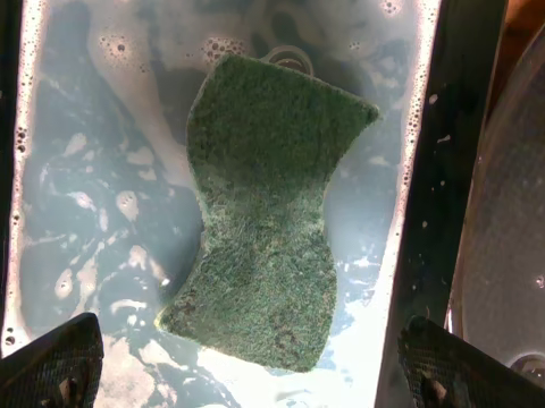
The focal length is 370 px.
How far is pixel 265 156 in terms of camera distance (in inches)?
5.42

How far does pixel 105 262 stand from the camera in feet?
0.518

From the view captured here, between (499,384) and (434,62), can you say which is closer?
(499,384)

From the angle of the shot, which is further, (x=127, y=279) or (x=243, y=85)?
(x=127, y=279)

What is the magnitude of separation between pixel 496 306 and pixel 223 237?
0.144 meters

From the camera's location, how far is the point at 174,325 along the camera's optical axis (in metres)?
0.142

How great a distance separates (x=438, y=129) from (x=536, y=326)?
0.120 metres

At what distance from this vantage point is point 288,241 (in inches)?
5.67

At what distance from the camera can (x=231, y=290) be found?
143 mm

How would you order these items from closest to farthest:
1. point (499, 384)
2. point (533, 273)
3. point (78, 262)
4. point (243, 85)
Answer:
1. point (499, 384)
2. point (243, 85)
3. point (78, 262)
4. point (533, 273)

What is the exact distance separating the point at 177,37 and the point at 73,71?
0.046 m

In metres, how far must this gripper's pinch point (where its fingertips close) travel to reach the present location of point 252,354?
0.055

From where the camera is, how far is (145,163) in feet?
0.510

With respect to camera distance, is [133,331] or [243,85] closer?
[243,85]

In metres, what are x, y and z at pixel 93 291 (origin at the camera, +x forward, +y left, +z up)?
(0.159, 0.079, -0.039)

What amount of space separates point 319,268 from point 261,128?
0.196ft

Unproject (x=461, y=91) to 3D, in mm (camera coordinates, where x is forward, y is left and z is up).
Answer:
(148, -74, 44)

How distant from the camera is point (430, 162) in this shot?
0.161 metres

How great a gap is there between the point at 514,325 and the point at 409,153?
107 millimetres

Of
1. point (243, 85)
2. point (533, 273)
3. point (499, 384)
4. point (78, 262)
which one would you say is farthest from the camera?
point (533, 273)

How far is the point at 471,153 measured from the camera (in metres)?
0.139

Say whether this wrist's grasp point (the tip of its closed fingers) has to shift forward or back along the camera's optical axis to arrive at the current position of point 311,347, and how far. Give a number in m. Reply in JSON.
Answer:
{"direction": "forward", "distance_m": 0.055}

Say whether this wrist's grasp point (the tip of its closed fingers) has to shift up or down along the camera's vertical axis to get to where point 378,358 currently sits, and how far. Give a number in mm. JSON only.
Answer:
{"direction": "down", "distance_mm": 41}

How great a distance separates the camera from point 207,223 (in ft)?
0.476

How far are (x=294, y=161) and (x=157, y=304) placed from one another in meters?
0.089

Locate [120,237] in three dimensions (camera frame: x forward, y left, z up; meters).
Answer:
(0.158, 0.066, -0.015)

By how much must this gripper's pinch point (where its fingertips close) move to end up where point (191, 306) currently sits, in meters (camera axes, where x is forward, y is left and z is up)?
(0.047, 0.026, -0.006)
